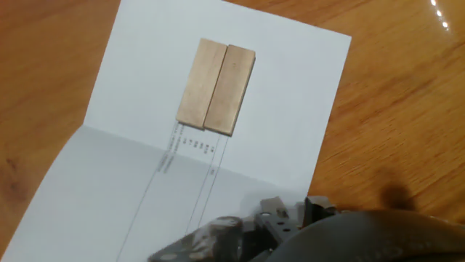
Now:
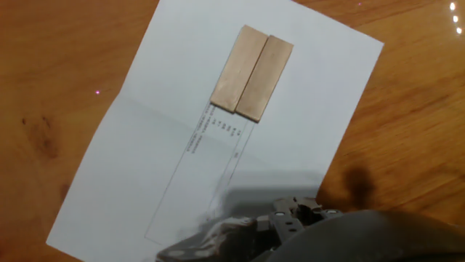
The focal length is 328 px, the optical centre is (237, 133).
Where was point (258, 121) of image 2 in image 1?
[230, 134]
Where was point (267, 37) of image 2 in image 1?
[226, 47]
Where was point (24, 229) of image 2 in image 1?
out of view
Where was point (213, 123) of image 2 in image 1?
[184, 142]
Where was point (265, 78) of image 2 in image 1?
[231, 88]
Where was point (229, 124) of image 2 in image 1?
[201, 141]
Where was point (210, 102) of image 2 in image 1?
[177, 122]
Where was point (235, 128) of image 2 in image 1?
[207, 145]
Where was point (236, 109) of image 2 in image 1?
[204, 124]
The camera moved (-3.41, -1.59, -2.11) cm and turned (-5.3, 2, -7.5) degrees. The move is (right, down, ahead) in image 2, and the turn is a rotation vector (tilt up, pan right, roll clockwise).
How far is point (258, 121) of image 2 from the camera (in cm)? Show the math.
Same point in image 1: (230, 134)
Lens distortion: small
With the camera's turn undone = (230, 134) rotated by (5.3, -2, 7.5) degrees = (220, 102)
Disparity in x = 220 - 258 = -38 px
Pixels from centre = 220 - 237 = -17 px
Depth = (focal length * move right - pixels from centre * move ahead) / disparity = (328 * (-3.41) - (-17) * (-2.11)) / (-38) = (-1118.48 - 35.87) / (-38) = -1154.35 / (-38) = 30.4 cm
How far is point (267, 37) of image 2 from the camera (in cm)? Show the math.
Same point in image 1: (226, 47)
Lens distortion: small
With the camera's turn undone = (226, 47) rotated by (5.3, -2, 7.5) degrees = (228, 12)
Disparity in x = 228 - 267 = -39 px
Pixels from centre = 228 - 237 = -9 px
Depth = (focal length * move right - pixels from centre * move ahead) / disparity = (328 * (-3.41) - (-9) * (-2.11)) / (-39) = (-1118.48 - 18.99) / (-39) = -1137.47 / (-39) = 29.2 cm
